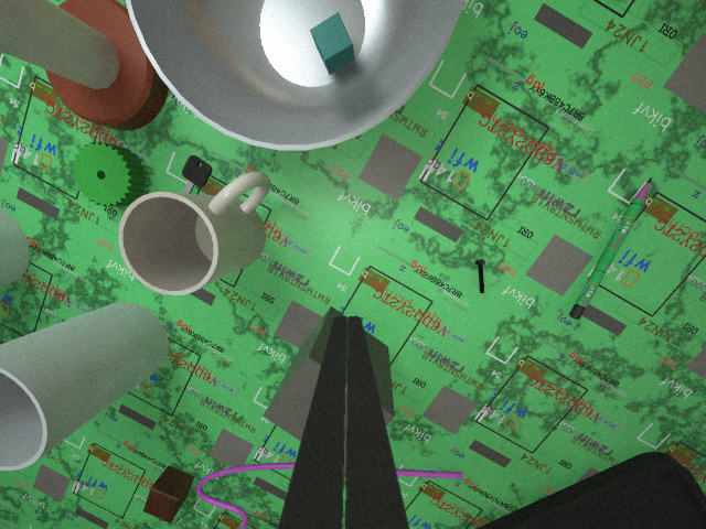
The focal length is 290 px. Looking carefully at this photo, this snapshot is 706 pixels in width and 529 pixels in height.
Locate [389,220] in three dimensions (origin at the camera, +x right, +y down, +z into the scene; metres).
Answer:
(0.031, -0.037, 0.241)

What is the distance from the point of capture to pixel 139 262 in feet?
0.62

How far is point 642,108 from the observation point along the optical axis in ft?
0.69

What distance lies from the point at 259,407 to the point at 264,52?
1.037 ft

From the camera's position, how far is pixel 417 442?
0.923 ft

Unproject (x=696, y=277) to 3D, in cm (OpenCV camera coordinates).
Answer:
(27.8, 1.0, 23.1)

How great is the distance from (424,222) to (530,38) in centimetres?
15.0

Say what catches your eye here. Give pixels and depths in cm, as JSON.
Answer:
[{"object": "pen", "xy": [610, 251], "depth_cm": 22.5}, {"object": "bowl", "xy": [281, 67], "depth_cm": 22.1}, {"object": "block", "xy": [333, 43], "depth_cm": 19.5}, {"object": "key", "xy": [195, 173], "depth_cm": 24.3}, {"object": "mug", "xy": [184, 239], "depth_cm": 23.8}, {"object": "gear", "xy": [109, 174], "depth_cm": 23.3}]

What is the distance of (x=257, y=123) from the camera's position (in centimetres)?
20.3

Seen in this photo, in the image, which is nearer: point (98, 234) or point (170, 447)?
point (98, 234)

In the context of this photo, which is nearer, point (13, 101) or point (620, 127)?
point (620, 127)

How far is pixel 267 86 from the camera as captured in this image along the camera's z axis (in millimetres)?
221

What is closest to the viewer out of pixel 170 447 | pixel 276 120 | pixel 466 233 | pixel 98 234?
pixel 276 120

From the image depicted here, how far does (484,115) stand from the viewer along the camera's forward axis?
0.22 metres

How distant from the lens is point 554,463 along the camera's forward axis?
10.79 inches

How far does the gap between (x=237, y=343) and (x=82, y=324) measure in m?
0.12

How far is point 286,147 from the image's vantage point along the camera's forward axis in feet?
0.57

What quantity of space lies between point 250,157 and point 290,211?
55 millimetres
